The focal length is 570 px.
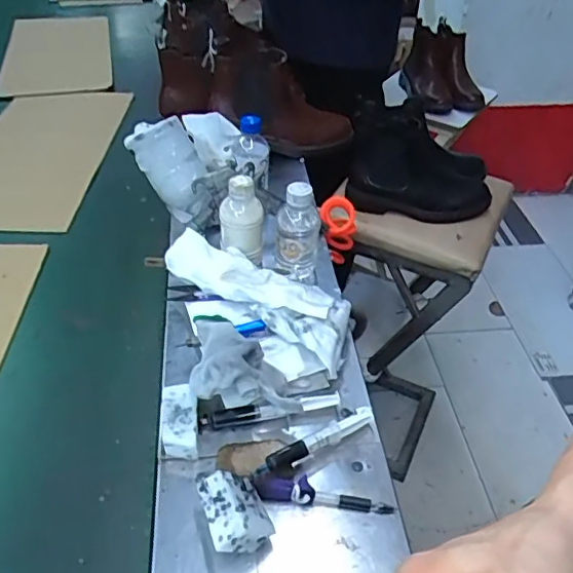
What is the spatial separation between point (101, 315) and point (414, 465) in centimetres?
99.6

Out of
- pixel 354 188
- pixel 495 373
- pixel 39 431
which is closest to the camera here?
pixel 39 431

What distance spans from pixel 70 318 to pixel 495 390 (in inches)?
52.29

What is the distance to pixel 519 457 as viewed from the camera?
4.986ft

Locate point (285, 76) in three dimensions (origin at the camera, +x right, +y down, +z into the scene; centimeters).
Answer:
(-0.1, -42.3, 115.1)

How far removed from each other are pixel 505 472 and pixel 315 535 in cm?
112.7

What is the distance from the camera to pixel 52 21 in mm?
1773

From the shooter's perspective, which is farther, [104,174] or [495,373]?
[495,373]

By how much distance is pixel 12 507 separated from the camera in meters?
0.558

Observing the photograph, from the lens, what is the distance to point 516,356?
1826 mm

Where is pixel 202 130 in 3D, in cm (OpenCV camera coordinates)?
(-15.0, -27.9, 102.6)

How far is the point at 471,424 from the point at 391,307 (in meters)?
0.455

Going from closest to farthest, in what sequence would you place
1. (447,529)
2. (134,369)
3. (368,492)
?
(368,492), (134,369), (447,529)

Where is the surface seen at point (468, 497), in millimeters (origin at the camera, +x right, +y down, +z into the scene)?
(455, 527, 1429)

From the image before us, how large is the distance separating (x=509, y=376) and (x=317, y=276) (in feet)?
3.864

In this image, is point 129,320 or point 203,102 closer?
point 129,320

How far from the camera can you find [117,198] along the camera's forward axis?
3.309 feet

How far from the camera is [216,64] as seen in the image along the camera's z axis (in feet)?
3.261

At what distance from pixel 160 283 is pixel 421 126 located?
525 mm

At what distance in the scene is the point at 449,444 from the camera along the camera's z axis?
60.63 inches

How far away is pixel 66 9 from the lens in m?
1.774

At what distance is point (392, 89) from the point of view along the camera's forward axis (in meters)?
1.793
